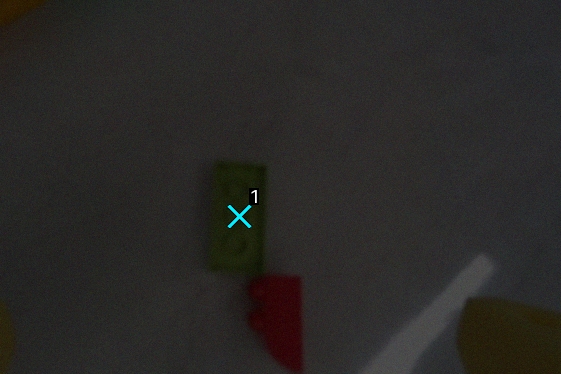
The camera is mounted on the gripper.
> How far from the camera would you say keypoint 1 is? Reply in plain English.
The camera is 25.9 centimetres from keypoint 1.
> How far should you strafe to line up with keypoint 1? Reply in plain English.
Approximately 0.4 centimetres right.
